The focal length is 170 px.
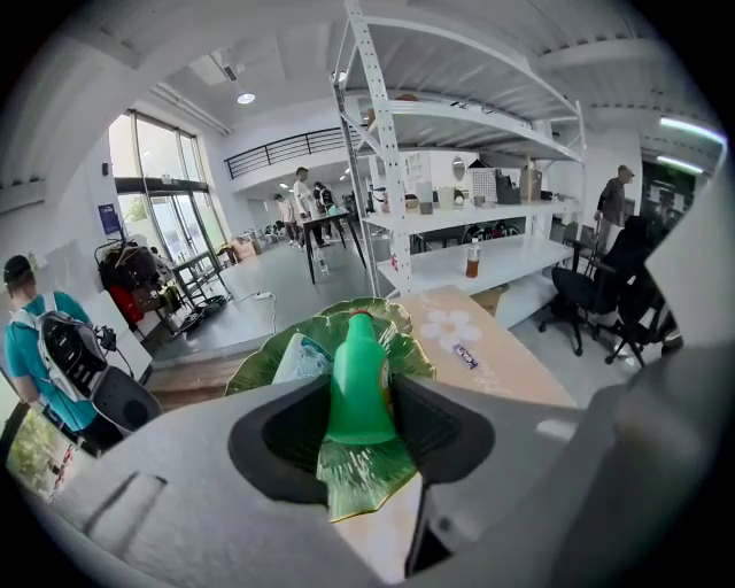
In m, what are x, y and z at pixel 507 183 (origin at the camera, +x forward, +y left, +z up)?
(0.732, -0.822, 0.623)

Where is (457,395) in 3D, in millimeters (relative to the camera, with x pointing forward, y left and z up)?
(63, -40, -45)

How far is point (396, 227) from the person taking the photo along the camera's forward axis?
58.7 centimetres

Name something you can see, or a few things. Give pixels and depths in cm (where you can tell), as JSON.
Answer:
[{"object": "green leaf-shaped glass dish", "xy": [361, 488]}, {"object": "green plastic bottle", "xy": [358, 386], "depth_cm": 9.0}]

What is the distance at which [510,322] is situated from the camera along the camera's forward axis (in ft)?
3.746

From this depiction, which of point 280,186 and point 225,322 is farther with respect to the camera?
point 280,186

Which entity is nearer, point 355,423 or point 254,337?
point 355,423

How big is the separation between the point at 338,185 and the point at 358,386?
6.658m

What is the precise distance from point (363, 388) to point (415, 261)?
1171mm

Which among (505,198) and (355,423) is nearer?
(355,423)

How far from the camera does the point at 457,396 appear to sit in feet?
0.203

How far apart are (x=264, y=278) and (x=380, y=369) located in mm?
3084

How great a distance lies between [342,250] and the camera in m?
3.146

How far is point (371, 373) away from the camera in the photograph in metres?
0.095

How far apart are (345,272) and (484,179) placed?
71.38 inches

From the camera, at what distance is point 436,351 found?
0.419 m

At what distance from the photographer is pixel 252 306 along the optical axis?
191.7cm

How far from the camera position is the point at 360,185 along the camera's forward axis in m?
0.986
